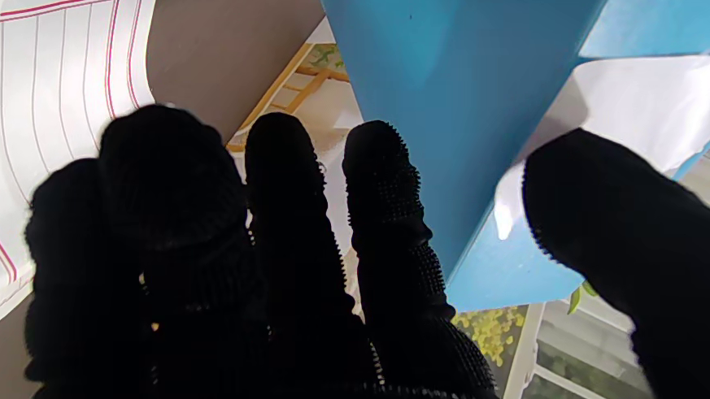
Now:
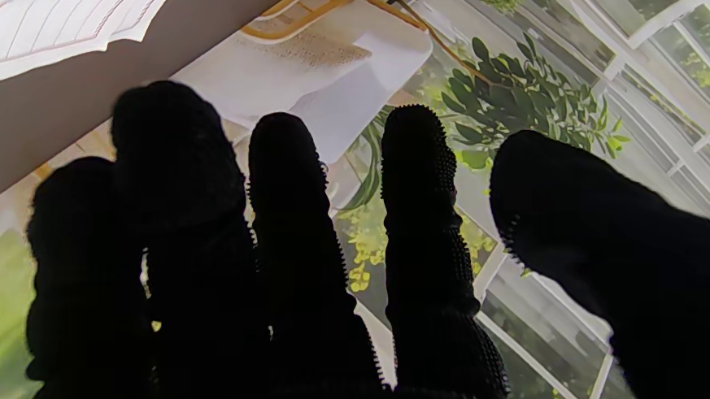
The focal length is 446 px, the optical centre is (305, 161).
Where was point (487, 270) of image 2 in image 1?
[532, 319]
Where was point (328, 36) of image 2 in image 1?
[309, 125]
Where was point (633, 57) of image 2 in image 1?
hidden
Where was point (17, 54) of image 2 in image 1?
[6, 296]
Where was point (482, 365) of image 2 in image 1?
on the gripper
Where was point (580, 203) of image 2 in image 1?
on the gripper
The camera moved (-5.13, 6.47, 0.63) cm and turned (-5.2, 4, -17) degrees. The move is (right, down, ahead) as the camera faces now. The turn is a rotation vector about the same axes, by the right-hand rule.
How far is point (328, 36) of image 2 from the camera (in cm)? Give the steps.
Match in image 1: (309, 125)
Lens distortion: small
Corrected for the turn = (309, 125) rotated by (5.2, -4, 17) degrees = (295, 83)
Shift in y = 83 − 36 = 47 px
Pixels from centre = 83 − 161 = -78 px
Depth = (focal length × move down − pixels from centre × move ahead) / shift = (446 × 6.47 − (-78) × 0.63) / 47 = (2885.62 − (-49.14)) / 47 = 2934.76 / 47 = 62.4 cm
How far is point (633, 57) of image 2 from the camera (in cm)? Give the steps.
Match in image 1: hidden, so can't triangulate
Estimated depth ≈ 82.1 cm
